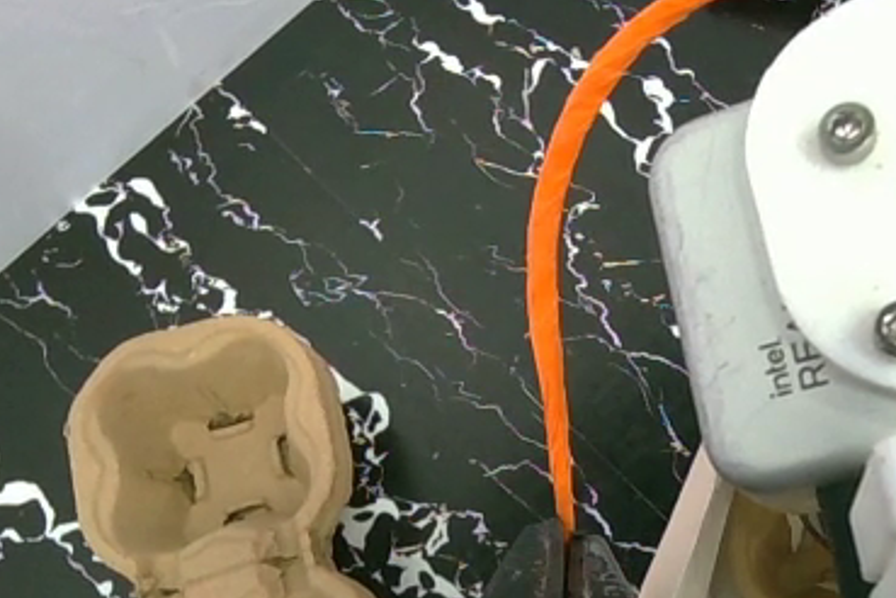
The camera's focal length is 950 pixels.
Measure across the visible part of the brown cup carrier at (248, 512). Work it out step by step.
Actual span ≈ 10.2 cm
Endpoints: (89, 543), (349, 494)
Span in the image = √((349 − 89)² + (543 − 494)²) = 265 px
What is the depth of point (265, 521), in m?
0.406
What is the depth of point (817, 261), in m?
0.089
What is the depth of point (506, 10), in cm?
50.6
